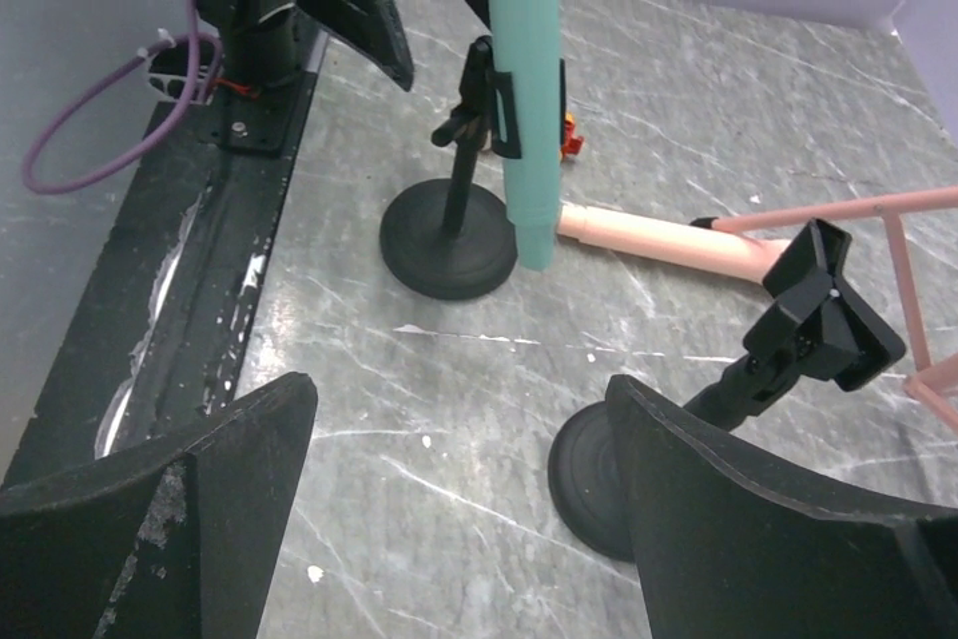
The side-to-side move that centers the gripper on the black clip stand near (819, 337) is 13.0 cm to the right.
Looking down the gripper's axis, the fingertips are behind the black clip stand near (819, 337) by 4.8 cm.
